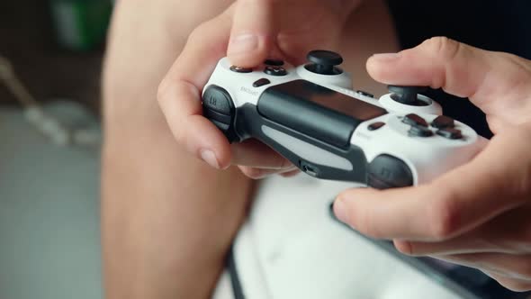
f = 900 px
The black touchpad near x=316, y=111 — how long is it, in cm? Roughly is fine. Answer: about 7 centimetres
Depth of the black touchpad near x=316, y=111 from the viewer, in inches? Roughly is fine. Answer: about 18 inches
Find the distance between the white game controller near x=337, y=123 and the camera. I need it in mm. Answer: about 451 millimetres
